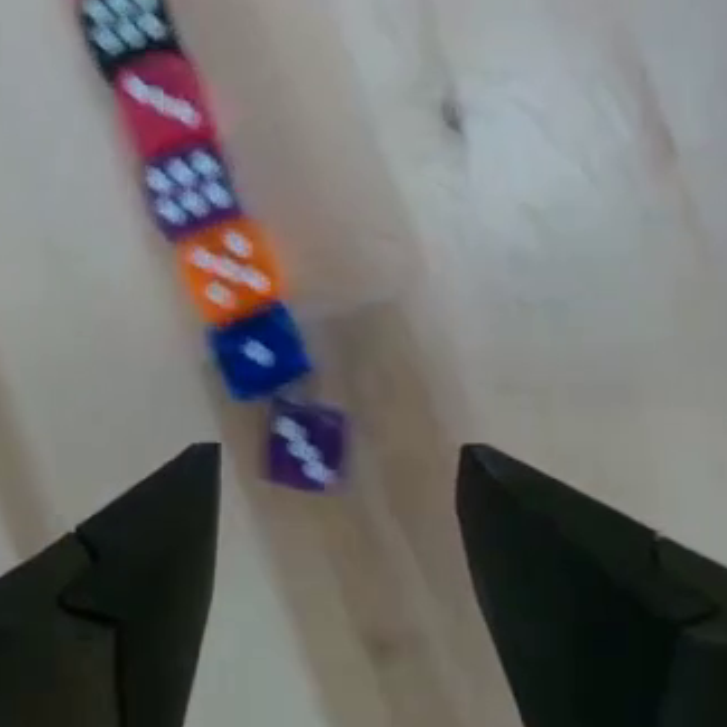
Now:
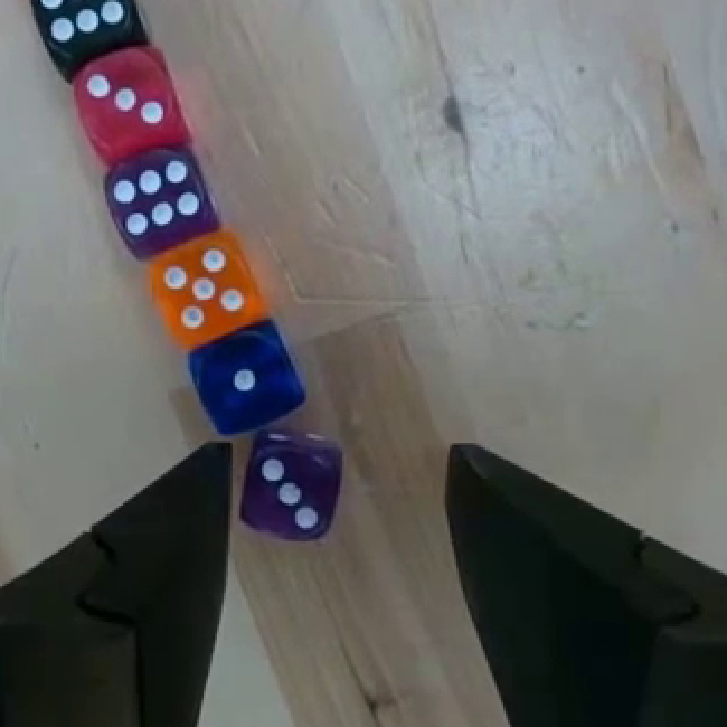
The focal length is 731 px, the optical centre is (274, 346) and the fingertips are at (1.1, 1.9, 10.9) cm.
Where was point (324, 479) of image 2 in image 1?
[333, 439]
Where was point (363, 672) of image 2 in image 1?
[371, 619]
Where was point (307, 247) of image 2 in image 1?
[320, 229]
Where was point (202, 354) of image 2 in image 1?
[225, 327]
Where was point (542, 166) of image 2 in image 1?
[532, 163]
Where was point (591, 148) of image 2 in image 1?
[575, 147]
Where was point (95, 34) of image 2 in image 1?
[134, 42]
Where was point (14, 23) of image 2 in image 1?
[58, 29]
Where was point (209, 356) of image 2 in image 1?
[231, 330]
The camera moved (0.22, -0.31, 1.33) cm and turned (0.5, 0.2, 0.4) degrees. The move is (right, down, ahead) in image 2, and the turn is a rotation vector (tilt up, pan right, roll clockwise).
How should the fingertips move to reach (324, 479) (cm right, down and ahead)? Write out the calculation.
Match in image 1: (333, 439)
Lens distortion: small
Without the rotation = (333, 439) rotated by (-0.5, -0.2, -0.4) degrees = (331, 445)
Parallax in y = 445 - 479 = -34 px
Pixels from centre = 445 - 346 = 99 px
Depth = (focal length · move down - pixels from centre · move ahead) / parallax = (731 · (-0.31) - 99 · 1.33) / (-34) = (-226.61 - 131.67) / (-34) = -358.28 / (-34) = 10.5 cm
Right of the camera = (x - centre x) · depth / focal length = (324 - 274) · 10.5 / 731 = 0.7 cm
Down from the camera = (y - centre y) · depth / focal length = (479 - 346) · 10.5 / 731 = 1.9 cm
Offset = (right, down, depth) - fingertips = (0.7, 1.9, 10.5) - (1.1, 1.9, 10.9) = (-0.4, 0.0, -0.4) cm
Would the fingertips close on that exact spot? yes
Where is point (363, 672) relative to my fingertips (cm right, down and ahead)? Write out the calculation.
Match in image 1: (371, 619)
Lens distortion: small
Without the rotation = (371, 619) rotated by (-0.5, -0.2, -0.4) degrees = (371, 625)
Parallax in y = 625 - 672 = -47 px
Pixels from centre = 625 - 346 = 279 px
Depth = (focal length · move down - pixels from centre · move ahead) / parallax = (731 · (-0.31) - 279 · 1.33) / (-47) = (-226.61 - 371.07) / (-47) = -597.68 / (-47) = 12.7 cm
Right of the camera = (x - centre x) · depth / focal length = (363 - 274) · 12.7 / 731 = 1.5 cm
Down from the camera = (y - centre y) · depth / focal length = (672 - 346) · 12.7 / 731 = 5.7 cm
Offset = (right, down, depth) - fingertips = (1.5, 5.7, 12.7) - (1.1, 1.9, 10.9) = (0.4, 3.8, 1.8) cm
Would the fingertips close on that exact spot? no
